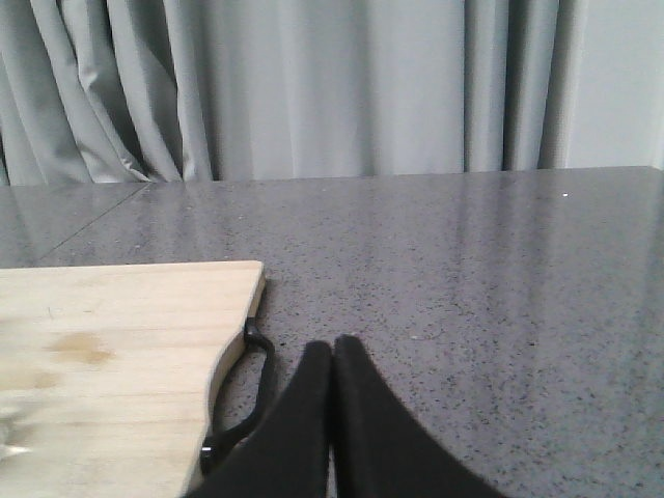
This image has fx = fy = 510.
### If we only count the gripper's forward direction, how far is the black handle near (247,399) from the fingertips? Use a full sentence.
Looking down the gripper's axis, the fingertips are behind the black handle near (247,399) by 0.120 m.

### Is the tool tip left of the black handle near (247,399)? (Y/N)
N

